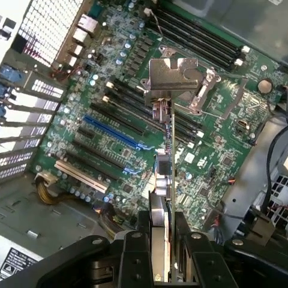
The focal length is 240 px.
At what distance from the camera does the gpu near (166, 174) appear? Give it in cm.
14.3 cm
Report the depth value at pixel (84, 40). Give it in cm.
32.2 cm
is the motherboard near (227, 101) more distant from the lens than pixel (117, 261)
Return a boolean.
true
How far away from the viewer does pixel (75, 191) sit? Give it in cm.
35.8 cm
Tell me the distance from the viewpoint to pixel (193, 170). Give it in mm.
357 mm
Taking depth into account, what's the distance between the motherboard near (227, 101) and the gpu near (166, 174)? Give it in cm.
24.6 cm
